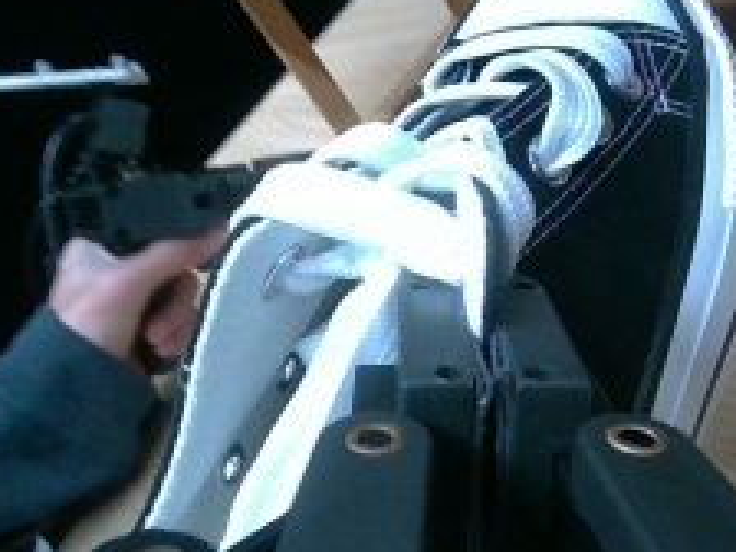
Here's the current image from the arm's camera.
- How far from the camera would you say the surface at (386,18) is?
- About 64.6cm
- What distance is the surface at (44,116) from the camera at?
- About 104.8cm
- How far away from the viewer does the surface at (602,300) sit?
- About 14.1cm
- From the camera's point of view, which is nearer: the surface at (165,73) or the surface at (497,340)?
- The surface at (497,340)
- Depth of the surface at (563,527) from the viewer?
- About 7.6cm
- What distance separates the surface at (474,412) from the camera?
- About 7.9cm
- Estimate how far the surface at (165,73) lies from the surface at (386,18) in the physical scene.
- About 59.7cm
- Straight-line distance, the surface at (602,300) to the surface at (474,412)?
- About 7.1cm
